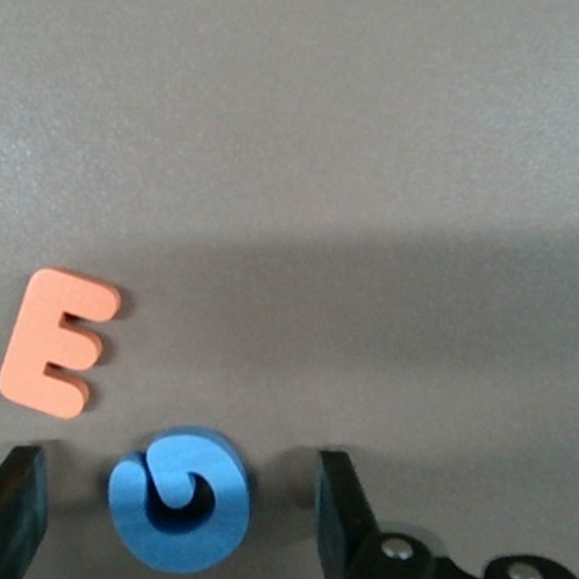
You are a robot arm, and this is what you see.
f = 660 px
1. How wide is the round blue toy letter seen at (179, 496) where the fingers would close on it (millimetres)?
32mm or so.
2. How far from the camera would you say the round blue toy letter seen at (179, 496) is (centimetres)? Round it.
I'd estimate 15cm.
